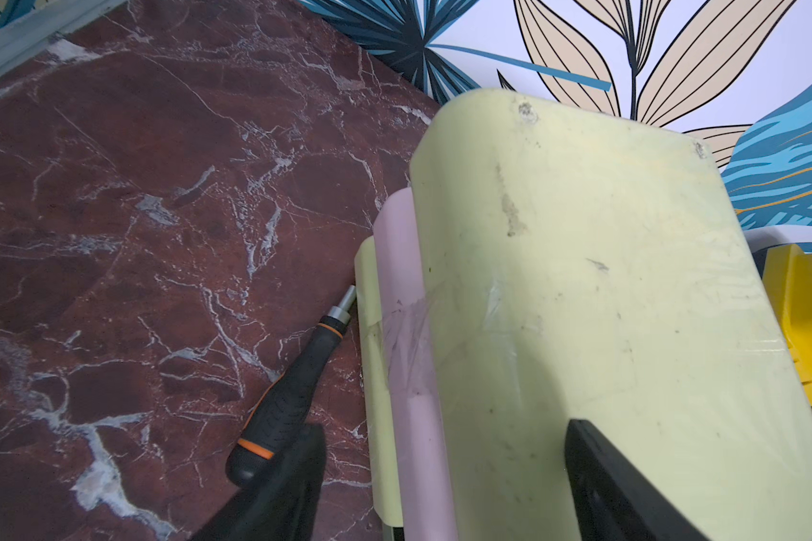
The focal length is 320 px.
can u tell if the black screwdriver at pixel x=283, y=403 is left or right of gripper Left, no doubt.
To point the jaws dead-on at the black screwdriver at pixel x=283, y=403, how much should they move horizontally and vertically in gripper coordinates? Go 11.7 cm left and 11.1 cm down.
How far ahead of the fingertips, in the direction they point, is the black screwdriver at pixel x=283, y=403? Around 10.2 cm forward.
